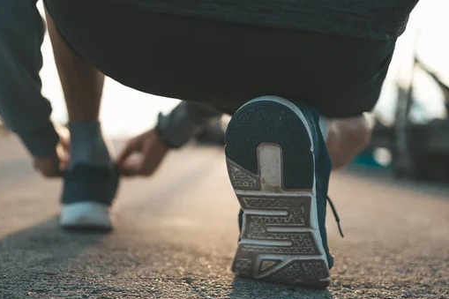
**Is it the case that the point at (x=79, y=172) lies farther from the camera than the dark blue sneaker at (x=280, y=191)?**
yes

**Is it the case that the point at (x=86, y=168) lies farther from the camera than the point at (x=257, y=223)?**
yes

**What's the spatial distance between the dark blue sneaker at (x=280, y=191) and the point at (x=86, y=168) in centimetres? Just the number.**
48

**If you measured straight from the point at (x=11, y=35) to the point at (x=79, y=172) with a ruler, what would you get in centimetres? Just the number.**
36

**Give the depth of the point at (x=11, y=35) relative to the camera. Report lengths in centimetres. Just the number.**
99

